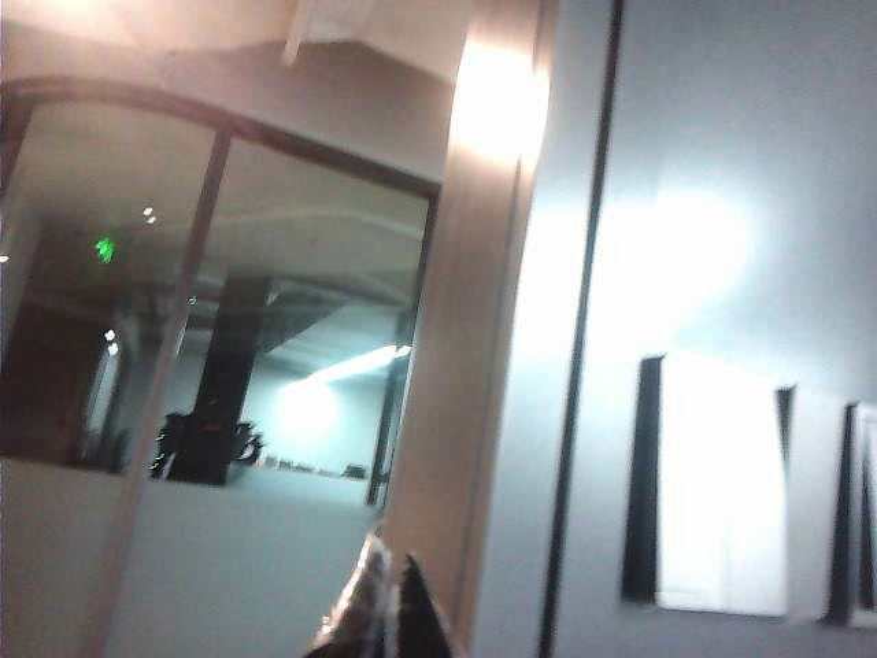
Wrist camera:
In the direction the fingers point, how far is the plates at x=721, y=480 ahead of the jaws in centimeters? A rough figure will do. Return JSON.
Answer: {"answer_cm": 11}
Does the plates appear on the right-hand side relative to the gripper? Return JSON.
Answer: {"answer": true}
